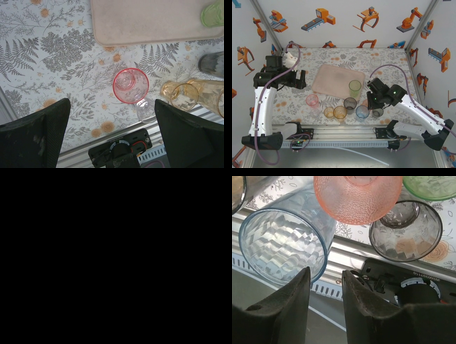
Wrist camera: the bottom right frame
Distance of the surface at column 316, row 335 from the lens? Approximately 46.9cm.
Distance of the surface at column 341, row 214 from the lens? Approximately 18.9cm.
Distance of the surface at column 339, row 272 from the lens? Approximately 35.3cm.
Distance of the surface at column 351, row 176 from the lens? Approximately 25.3cm.
